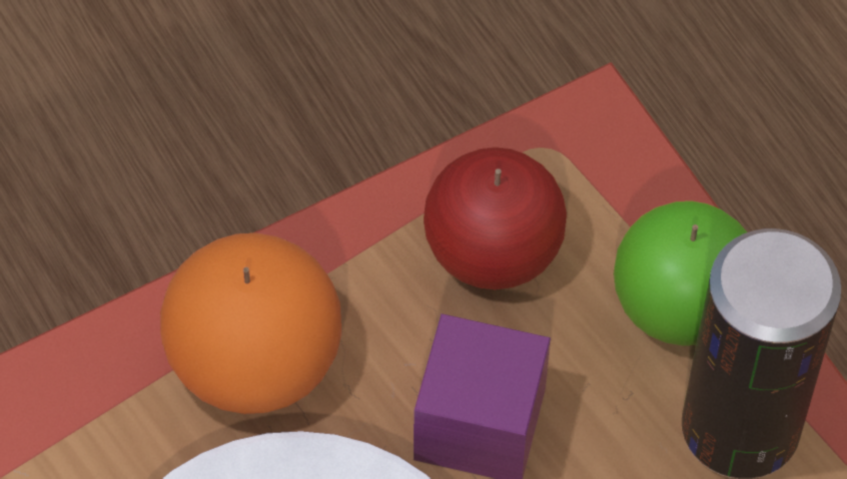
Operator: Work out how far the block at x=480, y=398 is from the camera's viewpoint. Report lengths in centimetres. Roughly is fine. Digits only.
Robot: 115
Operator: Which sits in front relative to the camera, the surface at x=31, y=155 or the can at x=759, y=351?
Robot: can at x=759, y=351
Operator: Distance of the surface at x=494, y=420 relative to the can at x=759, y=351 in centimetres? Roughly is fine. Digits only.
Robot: 13
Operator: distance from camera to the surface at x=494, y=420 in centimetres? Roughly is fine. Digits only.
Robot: 115
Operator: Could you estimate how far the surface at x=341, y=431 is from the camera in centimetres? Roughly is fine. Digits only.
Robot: 120
